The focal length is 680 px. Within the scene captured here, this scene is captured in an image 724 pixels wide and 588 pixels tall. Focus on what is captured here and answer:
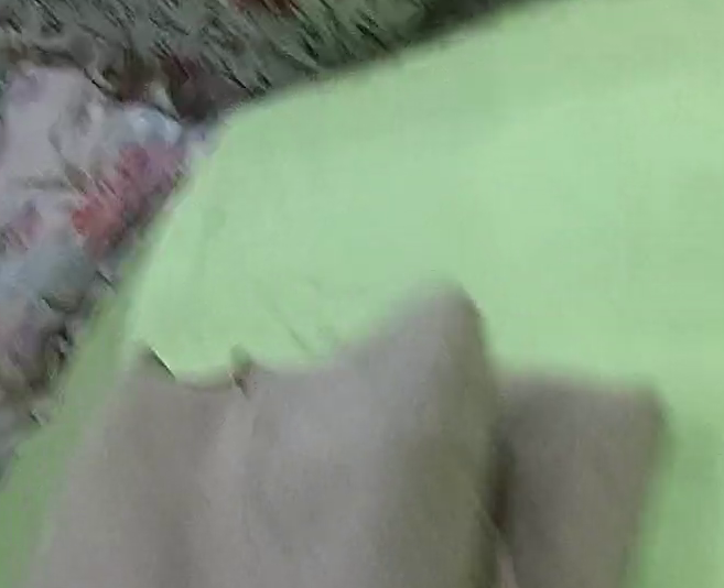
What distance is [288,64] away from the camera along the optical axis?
495 millimetres

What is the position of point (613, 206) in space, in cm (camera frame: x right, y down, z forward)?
(8.8, -3.4, 22.8)

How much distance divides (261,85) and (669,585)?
48.4cm

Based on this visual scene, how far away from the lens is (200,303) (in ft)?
1.302

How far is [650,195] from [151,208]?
1.378 ft

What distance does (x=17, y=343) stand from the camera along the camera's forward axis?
1.657 feet

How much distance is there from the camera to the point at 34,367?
0.516 meters

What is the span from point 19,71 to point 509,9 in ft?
1.508

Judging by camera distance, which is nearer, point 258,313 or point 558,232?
point 558,232

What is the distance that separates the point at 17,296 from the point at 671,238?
483 mm

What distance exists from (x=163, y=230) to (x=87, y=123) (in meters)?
0.139

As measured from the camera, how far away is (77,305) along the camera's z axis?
52.5cm

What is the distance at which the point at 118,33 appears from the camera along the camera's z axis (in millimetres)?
546

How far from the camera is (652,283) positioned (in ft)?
0.658

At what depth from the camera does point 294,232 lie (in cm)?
36.4

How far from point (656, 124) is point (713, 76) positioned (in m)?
0.034

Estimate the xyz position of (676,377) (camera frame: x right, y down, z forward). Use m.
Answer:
(0.090, 0.021, 0.178)

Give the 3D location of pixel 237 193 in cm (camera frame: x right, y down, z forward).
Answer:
(-8.2, -6.8, 44.1)

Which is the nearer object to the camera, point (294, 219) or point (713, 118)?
point (713, 118)

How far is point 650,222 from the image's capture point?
214 millimetres

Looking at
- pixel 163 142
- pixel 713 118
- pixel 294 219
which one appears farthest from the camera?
pixel 163 142

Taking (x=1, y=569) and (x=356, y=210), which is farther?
(x=1, y=569)

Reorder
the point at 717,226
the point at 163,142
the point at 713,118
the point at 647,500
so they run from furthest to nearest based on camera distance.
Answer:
the point at 163,142, the point at 713,118, the point at 717,226, the point at 647,500
